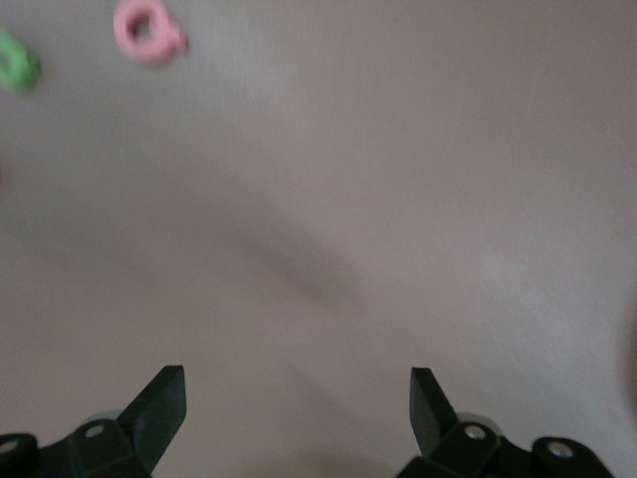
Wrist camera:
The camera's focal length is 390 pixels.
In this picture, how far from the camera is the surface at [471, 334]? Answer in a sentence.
Measured from the camera, the surface at [471, 334] is 9.0 inches away.
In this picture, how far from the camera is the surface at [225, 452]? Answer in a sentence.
Measured from the camera, the surface at [225, 452] is 9.8 inches away.
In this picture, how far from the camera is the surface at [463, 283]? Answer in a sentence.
Measured from the camera, the surface at [463, 283] is 8.9 inches away.
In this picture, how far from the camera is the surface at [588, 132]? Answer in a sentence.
Measured from the camera, the surface at [588, 132] is 8.3 inches away.
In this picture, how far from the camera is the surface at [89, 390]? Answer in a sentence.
Measured from the camera, the surface at [89, 390] is 9.9 inches away.
